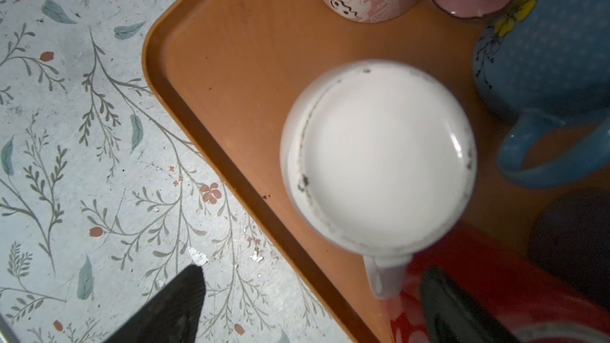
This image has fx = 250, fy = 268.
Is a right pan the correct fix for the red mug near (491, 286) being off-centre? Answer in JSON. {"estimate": "yes"}
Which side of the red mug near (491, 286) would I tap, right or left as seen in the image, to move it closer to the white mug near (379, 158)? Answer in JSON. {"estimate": "right"}
